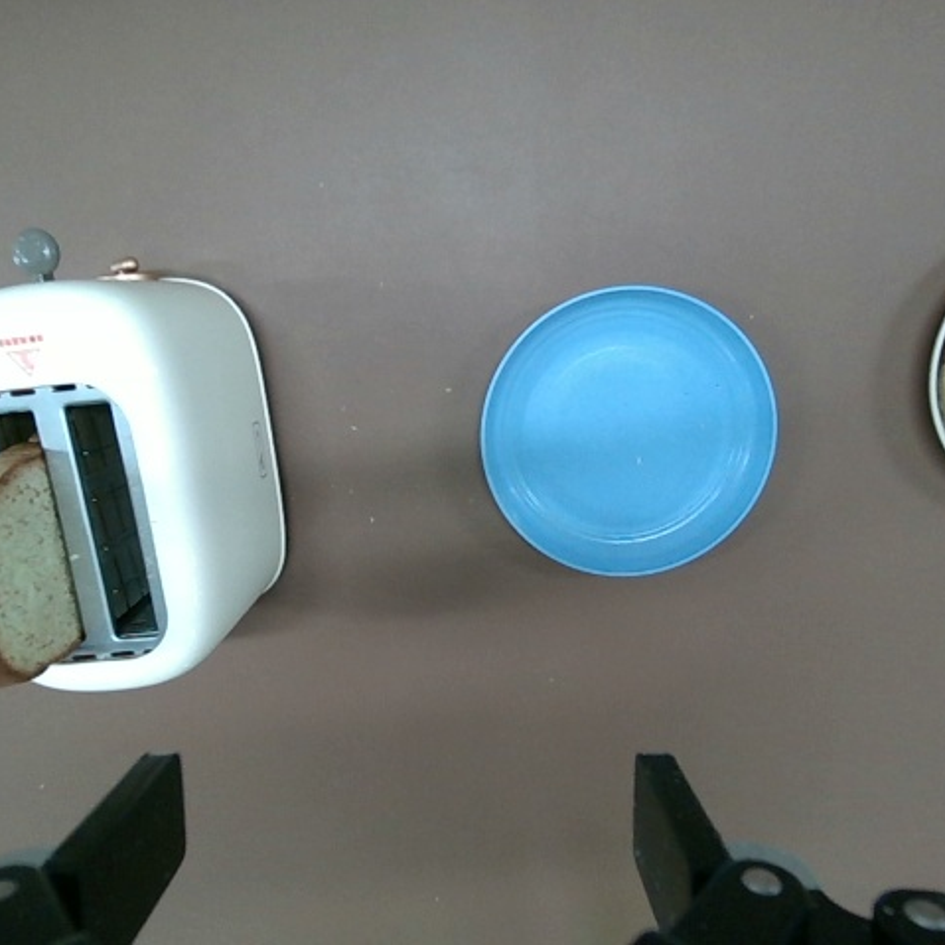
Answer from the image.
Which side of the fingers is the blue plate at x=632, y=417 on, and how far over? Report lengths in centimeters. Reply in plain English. Lining my fingers up with the blue plate at x=632, y=417 takes a sideways move of 12.9 centimeters to the right.
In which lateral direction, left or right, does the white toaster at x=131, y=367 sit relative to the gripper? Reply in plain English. Relative to the end effector, the white toaster at x=131, y=367 falls on the left.
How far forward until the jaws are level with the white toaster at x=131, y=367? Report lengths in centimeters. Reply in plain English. Measured along the approach axis, the fingertips are short of the white toaster at x=131, y=367 by 22.6 centimeters.
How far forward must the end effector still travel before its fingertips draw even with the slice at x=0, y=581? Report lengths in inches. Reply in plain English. Counting only the direction the gripper points, the slice at x=0, y=581 is ahead of the jaw tips by 7.4 inches.
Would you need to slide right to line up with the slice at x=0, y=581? no
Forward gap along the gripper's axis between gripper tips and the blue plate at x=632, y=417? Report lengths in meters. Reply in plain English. Projected onto the approach axis, the distance from the fingertips to the blue plate at x=632, y=417 comes to 0.373 meters.
